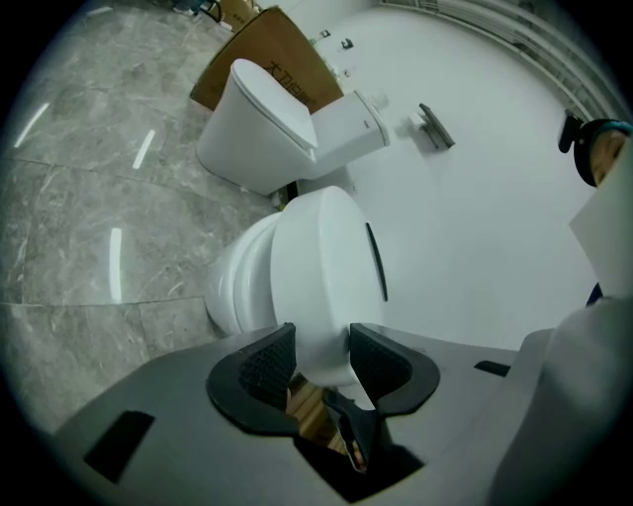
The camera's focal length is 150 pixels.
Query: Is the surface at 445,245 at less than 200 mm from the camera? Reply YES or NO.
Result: NO
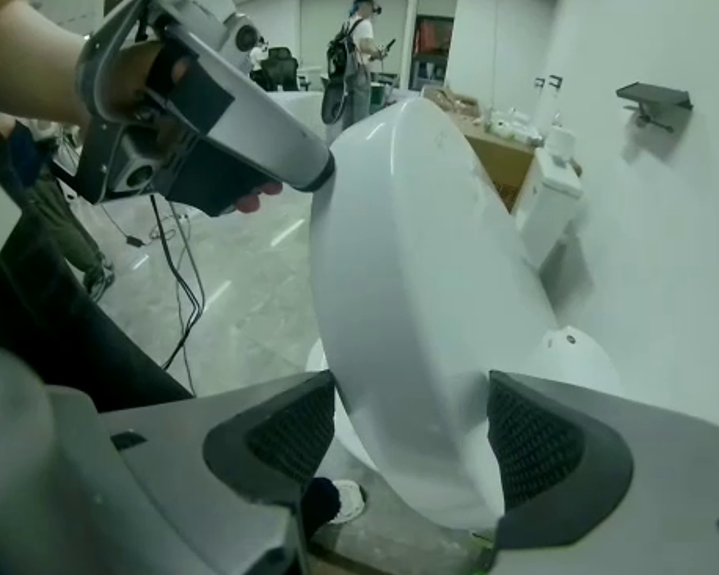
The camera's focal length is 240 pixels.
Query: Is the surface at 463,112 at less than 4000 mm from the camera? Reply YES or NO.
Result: YES
